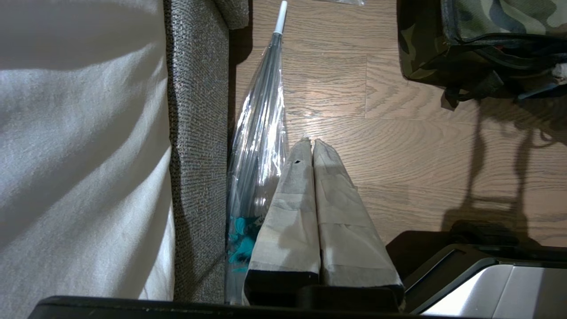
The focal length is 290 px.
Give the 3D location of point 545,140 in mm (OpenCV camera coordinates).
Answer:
(531, -46, 575)

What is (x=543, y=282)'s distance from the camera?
0.32 meters

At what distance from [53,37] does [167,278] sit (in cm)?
18.9

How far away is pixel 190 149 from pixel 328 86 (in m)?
0.37

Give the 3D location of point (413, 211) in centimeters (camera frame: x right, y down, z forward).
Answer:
(26.5, 9.8, 58.5)

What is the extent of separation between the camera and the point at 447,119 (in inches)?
22.79

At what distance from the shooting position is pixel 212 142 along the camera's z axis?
38.1 cm

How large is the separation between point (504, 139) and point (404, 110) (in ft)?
0.69

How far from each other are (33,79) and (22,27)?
0.02 meters

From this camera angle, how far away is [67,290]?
14.7 centimetres

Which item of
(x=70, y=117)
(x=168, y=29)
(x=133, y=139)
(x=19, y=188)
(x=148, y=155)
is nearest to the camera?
(x=19, y=188)

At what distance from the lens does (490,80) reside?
448 millimetres

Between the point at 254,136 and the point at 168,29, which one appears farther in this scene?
the point at 254,136

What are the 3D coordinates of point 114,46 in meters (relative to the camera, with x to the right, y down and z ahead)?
(-0.105, -0.073, 0.176)

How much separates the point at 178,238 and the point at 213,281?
16.8 cm

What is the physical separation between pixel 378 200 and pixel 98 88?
53.3 centimetres

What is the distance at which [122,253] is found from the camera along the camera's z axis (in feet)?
0.60

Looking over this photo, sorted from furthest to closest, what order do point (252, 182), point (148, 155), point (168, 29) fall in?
1. point (252, 182)
2. point (168, 29)
3. point (148, 155)

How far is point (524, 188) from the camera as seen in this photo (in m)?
0.58

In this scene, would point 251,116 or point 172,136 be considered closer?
point 172,136

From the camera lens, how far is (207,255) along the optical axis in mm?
370

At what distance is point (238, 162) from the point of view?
537mm

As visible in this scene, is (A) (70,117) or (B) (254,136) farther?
(B) (254,136)
